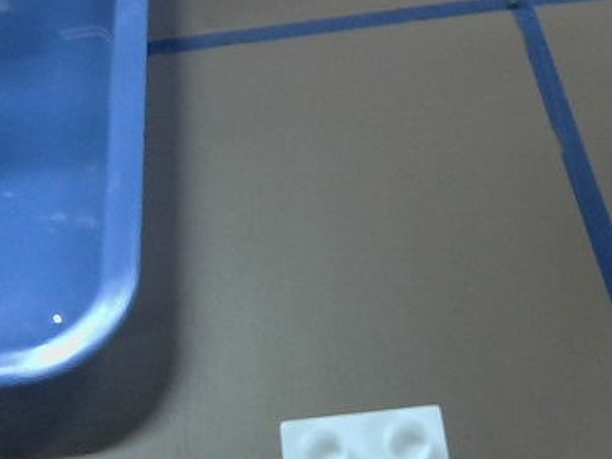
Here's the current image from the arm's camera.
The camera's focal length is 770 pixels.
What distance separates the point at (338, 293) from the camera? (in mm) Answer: 287
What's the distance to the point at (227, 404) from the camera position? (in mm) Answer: 265
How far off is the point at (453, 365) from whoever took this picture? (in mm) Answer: 266
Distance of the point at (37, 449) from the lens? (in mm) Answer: 263
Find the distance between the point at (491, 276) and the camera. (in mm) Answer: 285
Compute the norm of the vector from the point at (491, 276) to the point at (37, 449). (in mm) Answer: 173
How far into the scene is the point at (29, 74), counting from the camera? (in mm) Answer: 375
